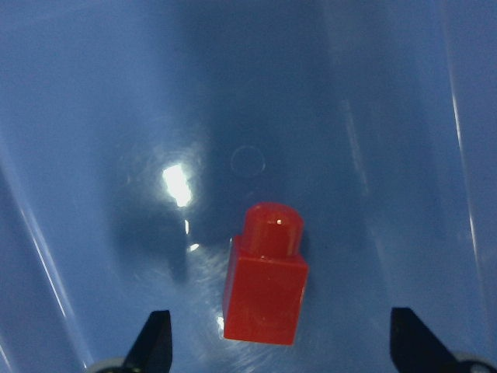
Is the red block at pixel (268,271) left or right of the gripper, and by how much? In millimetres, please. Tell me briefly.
5mm to the left.
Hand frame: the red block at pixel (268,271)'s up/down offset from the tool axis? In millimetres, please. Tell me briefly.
Approximately 24mm up.
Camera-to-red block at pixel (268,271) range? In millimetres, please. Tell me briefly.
Around 149mm.
